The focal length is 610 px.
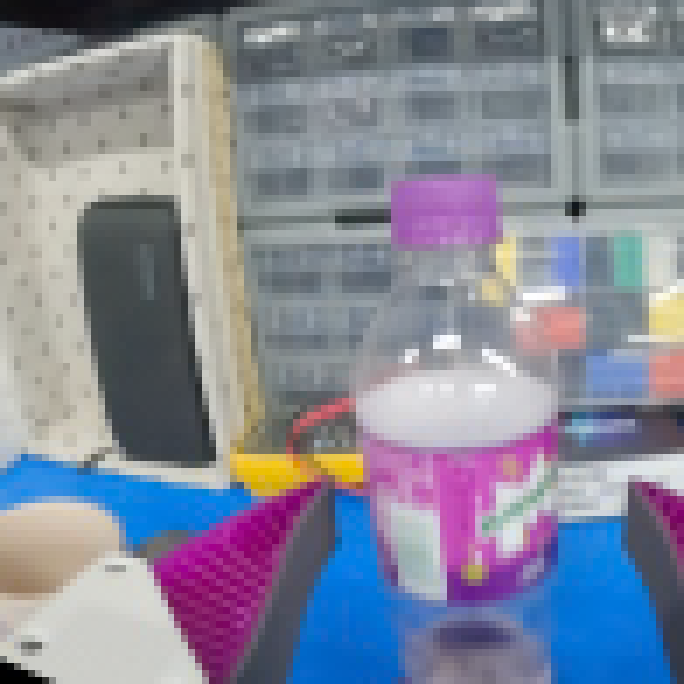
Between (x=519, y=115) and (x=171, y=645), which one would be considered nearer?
(x=171, y=645)

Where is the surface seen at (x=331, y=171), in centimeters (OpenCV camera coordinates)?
(-1.1, -13.5, 47.6)

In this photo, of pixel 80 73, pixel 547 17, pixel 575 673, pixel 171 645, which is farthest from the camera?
pixel 80 73

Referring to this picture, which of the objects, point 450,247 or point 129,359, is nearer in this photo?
point 450,247

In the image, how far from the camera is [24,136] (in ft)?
1.683

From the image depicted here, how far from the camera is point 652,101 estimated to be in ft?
1.297

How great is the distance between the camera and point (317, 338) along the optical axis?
52.4 cm

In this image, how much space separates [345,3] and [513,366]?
15.30 inches

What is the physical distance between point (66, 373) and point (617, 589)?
536mm

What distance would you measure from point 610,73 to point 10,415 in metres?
0.619

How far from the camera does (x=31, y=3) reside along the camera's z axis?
1.752ft

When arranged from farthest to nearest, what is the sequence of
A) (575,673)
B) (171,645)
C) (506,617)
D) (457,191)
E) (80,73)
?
(80,73) > (575,673) > (506,617) > (457,191) > (171,645)

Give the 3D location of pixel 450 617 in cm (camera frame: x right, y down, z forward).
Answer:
(2.8, 8.4, 17.0)

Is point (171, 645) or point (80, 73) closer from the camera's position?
point (171, 645)

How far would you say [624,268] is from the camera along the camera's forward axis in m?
0.400

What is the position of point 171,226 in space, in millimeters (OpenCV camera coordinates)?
(-126, -79, 427)

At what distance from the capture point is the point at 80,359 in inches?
23.01

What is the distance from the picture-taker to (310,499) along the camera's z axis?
15.8cm

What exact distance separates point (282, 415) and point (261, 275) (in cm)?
12.0

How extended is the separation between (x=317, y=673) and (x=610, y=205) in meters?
0.386

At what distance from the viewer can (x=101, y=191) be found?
51.9 cm

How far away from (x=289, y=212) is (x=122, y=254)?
0.143 metres

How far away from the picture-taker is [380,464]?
0.164 m
